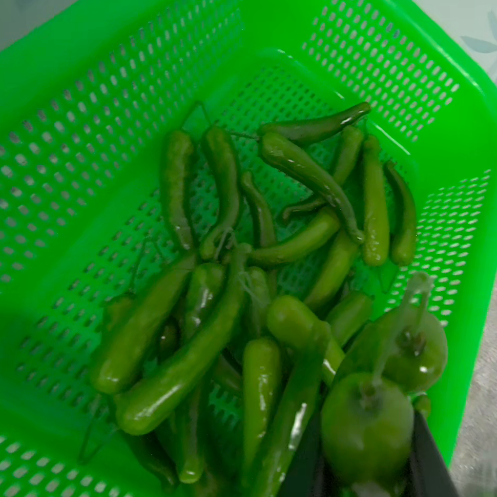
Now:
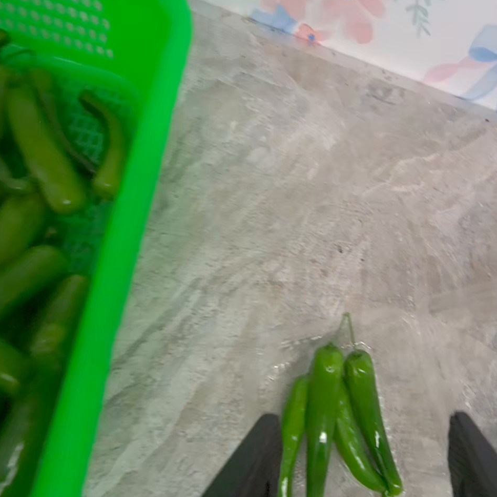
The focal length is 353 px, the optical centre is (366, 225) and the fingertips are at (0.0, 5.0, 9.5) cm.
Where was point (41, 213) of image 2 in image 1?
[354, 258]
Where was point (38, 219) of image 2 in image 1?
[351, 263]
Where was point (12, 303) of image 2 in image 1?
[348, 337]
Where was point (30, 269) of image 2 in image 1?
[360, 312]
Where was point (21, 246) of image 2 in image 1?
[340, 282]
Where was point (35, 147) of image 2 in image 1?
[375, 208]
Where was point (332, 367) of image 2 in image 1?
out of view
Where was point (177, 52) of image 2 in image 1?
out of view
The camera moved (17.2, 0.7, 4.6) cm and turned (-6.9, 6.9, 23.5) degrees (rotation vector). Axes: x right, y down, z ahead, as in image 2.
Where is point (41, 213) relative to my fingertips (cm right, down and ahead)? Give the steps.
Match in image 1: (354, 258)
Lens distortion: small
With the camera's turn undone = (354, 258) rotated by (6.9, -6.9, -23.5) degrees = (318, 227)
Shift in x = 318 - 41 = 277 px
Pixels from centre = 318 - 366 = -48 px
Depth = (focal length · move right - pixels from centre · move ahead) / shift = (353 · 17.2 - (-48) · 4.6) / 277 = (6071.6 - (-220.8)) / 277 = 6292.4 / 277 = 22.7 cm
Right of the camera = (x - centre x) · depth / focal length = (41 - 366) · 22.7 / 353 = -20.9 cm
Down from the camera = (y - centre y) · depth / focal length = (213 - 225) · 22.7 / 353 = -0.8 cm
Offset = (right, down, depth) - fingertips = (-20.9, -0.8, 22.7) - (0.0, 5.0, 9.5) = (-20.9, -5.8, 13.2) cm
Between the fingers? no
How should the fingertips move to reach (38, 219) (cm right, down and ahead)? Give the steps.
Match in image 1: (351, 263)
Lens distortion: small
With the camera's turn undone = (351, 263) rotated by (6.9, -6.9, -23.5) degrees = (317, 233)
Shift in x = 317 - 38 = 279 px
Pixels from centre = 317 - 366 = -49 px
Depth = (focal length · move right - pixels from centre · move ahead) / shift = (353 · 17.2 - (-49) · 4.6) / 279 = (6071.6 - (-225.4)) / 279 = 6297 / 279 = 22.6 cm
Right of the camera = (x - centre x) · depth / focal length = (38 - 366) · 22.6 / 353 = -21.0 cm
Down from the camera = (y - centre y) · depth / focal length = (219 - 225) · 22.6 / 353 = -0.4 cm
Offset = (right, down, depth) - fingertips = (-21.0, -0.4, 22.6) - (0.0, 5.0, 9.5) = (-21.0, -5.4, 13.1) cm
Between the fingers? no
